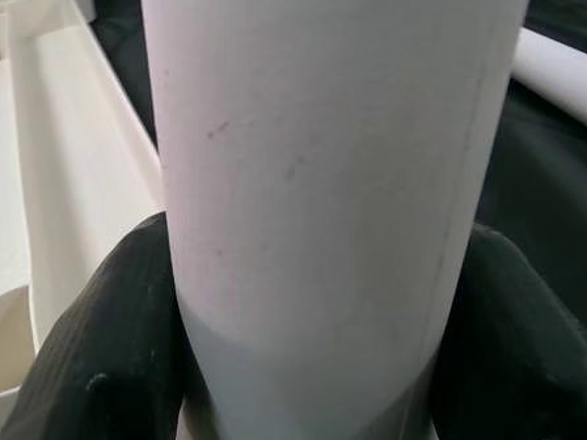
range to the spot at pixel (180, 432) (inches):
3
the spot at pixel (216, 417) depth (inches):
3
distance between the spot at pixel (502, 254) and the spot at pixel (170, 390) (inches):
2
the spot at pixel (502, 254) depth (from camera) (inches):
3
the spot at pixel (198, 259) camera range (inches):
2
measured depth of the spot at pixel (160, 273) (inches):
3
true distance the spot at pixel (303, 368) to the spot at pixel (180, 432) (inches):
1
